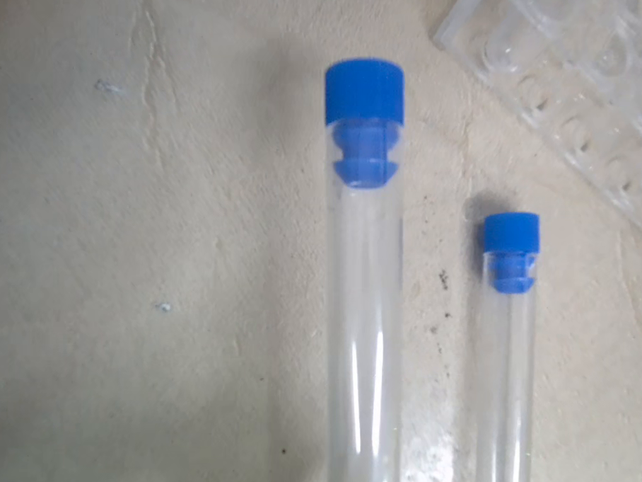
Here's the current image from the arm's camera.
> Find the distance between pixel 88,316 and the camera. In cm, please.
Pixel 88,316 has a depth from the camera of 12.0 centimetres.
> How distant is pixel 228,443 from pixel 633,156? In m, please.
The vector from pixel 633,156 to pixel 228,443 has a length of 0.150 metres.
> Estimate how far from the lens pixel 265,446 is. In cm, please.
The distance from the camera to pixel 265,446 is 12.2 centimetres.
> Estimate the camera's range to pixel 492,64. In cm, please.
The distance between the lens and pixel 492,64 is 13.9 centimetres.
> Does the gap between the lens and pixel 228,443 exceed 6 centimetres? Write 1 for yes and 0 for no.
1
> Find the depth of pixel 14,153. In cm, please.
Pixel 14,153 sits 12.3 centimetres from the camera.
